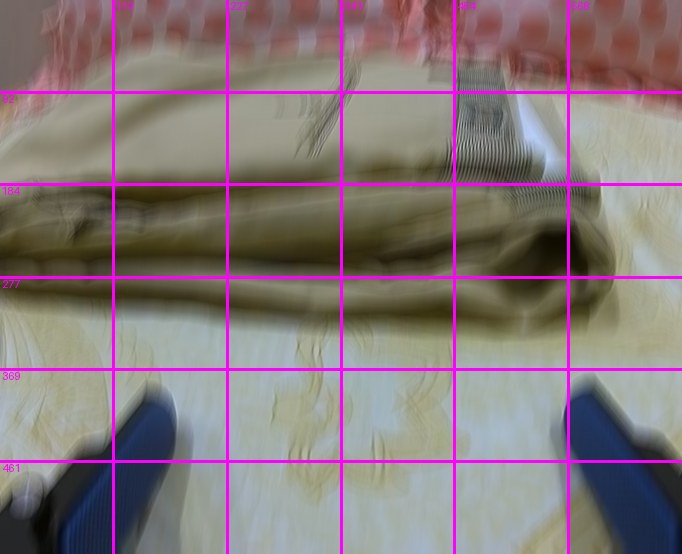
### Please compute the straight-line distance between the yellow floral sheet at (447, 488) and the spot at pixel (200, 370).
0.084 meters

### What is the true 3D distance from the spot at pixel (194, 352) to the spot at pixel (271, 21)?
0.379 meters

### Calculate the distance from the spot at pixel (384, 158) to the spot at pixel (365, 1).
0.330 meters

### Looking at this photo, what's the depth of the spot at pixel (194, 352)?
0.150 meters

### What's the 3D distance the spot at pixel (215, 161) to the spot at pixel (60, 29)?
0.501 meters

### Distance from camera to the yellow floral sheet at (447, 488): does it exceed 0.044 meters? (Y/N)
Y

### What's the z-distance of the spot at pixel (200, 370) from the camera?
0.144 meters

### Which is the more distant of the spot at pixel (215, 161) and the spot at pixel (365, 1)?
the spot at pixel (365, 1)

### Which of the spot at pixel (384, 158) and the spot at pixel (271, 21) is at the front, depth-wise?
the spot at pixel (384, 158)

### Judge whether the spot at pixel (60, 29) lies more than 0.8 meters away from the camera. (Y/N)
N

